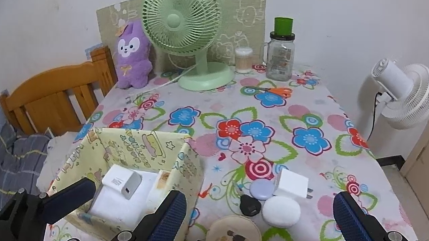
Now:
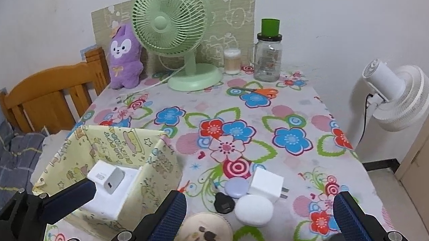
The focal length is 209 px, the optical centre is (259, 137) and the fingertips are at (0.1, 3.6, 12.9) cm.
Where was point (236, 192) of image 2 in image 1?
[262, 194]
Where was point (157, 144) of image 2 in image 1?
[182, 147]
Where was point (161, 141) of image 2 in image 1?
[186, 144]
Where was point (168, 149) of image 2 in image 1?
[193, 153]
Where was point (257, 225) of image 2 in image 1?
[285, 226]
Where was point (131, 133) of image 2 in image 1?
[150, 137]
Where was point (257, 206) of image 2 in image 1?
[284, 207]
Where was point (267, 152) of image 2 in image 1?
[287, 153]
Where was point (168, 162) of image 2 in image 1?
[193, 166]
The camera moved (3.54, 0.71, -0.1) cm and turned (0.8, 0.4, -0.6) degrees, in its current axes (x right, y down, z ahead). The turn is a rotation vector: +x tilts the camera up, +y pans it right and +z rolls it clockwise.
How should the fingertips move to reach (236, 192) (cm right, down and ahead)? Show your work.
Same point in image 1: (262, 194)
Lens distortion: small
Without the rotation = (262, 194) rotated by (-0.8, -0.4, 0.6) degrees = (260, 197)
Shift in x = 260 - 236 = 24 px
Pixels from centre = 260 - 259 = 1 px
Depth = (focal length * move right - pixels from centre * move ahead) / shift = (209 * 3.54 - 1 * (-0.1)) / 24 = (739.86 - (-0.1)) / 24 = 739.96 / 24 = 30.8 cm
Right of the camera ≈ -3.4 cm
Down from the camera ≈ 8.3 cm
Offset = (right, down, depth) - fingertips = (-3.4, 8.3, 30.8) - (0.1, 3.6, 12.9) = (-3.5, 4.7, 17.9) cm
Between the fingers? no
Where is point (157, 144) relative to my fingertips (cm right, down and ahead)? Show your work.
Same point in image 1: (182, 147)
Lens distortion: too large to triangulate
Estimated depth ≈ 25.0 cm
Right of the camera ≈ -13.4 cm
Down from the camera ≈ 0.9 cm
Offset = (right, down, depth) - fingertips = (-13.4, 0.9, 25.0) - (0.1, 3.6, 12.9) = (-13.5, -2.7, 12.1) cm
Between the fingers? no
